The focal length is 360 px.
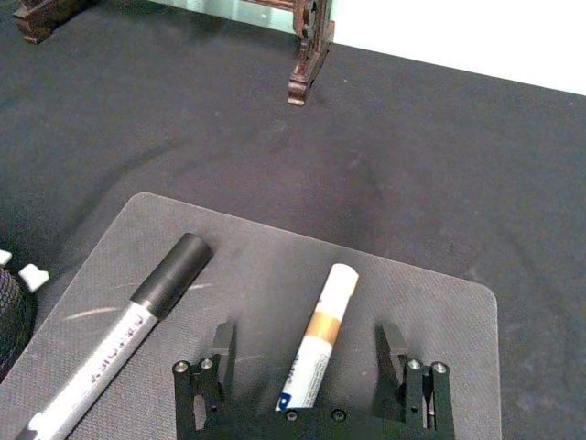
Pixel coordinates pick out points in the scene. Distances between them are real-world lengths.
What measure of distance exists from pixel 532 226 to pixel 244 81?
0.239 metres

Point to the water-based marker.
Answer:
[320,339]

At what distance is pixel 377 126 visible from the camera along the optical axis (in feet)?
0.903

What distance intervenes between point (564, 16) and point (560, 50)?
0.027m

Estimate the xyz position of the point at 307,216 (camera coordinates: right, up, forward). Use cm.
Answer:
(1.0, 0.2, 22.8)

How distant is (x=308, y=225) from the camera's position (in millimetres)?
224

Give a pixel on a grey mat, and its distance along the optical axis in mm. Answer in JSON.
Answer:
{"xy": [255, 266], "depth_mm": 207}

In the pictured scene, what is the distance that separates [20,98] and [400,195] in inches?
11.84

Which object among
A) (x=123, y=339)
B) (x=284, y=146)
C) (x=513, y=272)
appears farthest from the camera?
(x=284, y=146)

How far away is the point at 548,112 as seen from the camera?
0.943 ft

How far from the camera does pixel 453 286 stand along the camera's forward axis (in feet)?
0.667

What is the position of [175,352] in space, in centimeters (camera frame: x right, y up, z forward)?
(-5.7, -6.6, 17.8)

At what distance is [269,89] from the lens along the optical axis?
11.69 inches

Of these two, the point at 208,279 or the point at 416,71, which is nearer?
the point at 208,279

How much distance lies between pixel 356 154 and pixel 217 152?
0.099m

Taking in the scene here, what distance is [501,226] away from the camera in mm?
227

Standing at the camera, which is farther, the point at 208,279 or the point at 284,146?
the point at 284,146

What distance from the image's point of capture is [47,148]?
0.835 feet

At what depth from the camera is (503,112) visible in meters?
0.287
